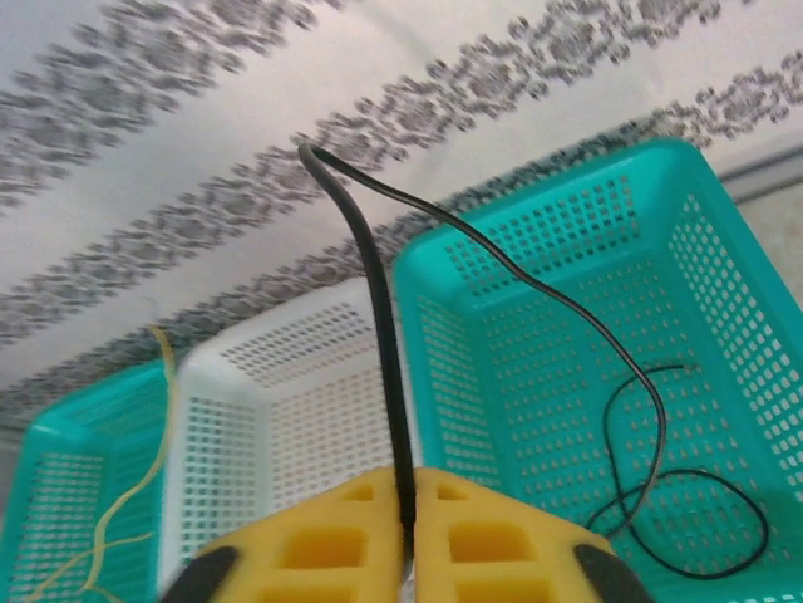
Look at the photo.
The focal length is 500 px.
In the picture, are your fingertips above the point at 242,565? Yes.
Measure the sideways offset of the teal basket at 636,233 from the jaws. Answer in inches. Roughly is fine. For the teal basket at 636,233: 9 inches right.
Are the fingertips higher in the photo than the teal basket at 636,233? No.
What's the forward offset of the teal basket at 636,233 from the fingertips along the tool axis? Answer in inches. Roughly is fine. 14 inches from the fingertips.
